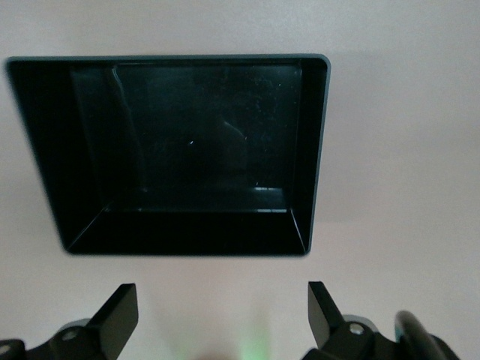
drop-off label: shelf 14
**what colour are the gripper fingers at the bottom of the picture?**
the gripper fingers are black.

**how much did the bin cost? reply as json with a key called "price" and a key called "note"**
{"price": null, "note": "can't tell the price from a photo"}

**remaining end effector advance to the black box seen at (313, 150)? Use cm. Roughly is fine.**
20 centimetres

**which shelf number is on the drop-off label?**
the drop-off label says shelf 14.

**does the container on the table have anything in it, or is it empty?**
looks empty

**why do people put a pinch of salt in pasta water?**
it seasons the pasta as it cooks so it tastes less bland.

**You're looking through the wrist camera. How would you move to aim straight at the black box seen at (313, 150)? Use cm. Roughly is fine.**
10 centimetres right, then 7 centimetres up

